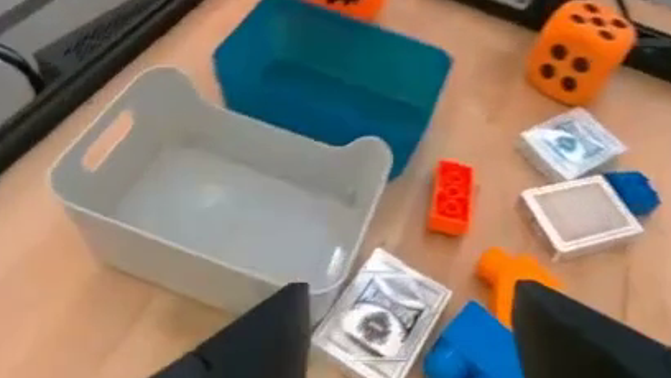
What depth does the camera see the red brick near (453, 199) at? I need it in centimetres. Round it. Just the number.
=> 44
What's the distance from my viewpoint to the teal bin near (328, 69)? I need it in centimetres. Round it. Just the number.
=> 54
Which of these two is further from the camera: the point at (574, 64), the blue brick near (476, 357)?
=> point at (574, 64)
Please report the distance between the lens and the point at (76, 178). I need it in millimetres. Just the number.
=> 355
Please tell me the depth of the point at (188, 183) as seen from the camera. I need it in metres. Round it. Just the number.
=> 0.43
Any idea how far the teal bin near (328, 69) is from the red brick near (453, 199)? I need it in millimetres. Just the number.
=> 195
